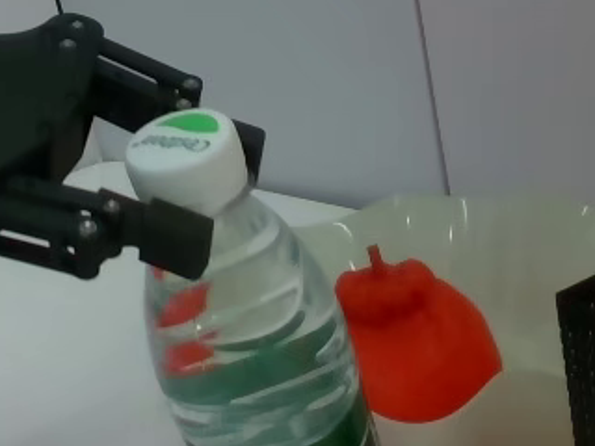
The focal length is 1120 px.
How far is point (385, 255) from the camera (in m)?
0.604
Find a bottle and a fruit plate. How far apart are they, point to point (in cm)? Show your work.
Bottle: pixel (264, 437), depth ≈ 36.3 cm
Fruit plate: pixel (534, 231), depth ≈ 56.6 cm
Gap in the image plane ≈ 16.8 cm
Depth gap = 56.6 − 36.3 = 20.3 cm
Straight-line distance = √(gap in the image plane² + depth gap²) = √(16.8² + 20.3²) = 26.4 cm
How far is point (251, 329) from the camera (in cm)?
35.6
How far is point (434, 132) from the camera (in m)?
0.699
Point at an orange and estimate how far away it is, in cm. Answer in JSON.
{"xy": [421, 339], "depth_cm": 47.5}
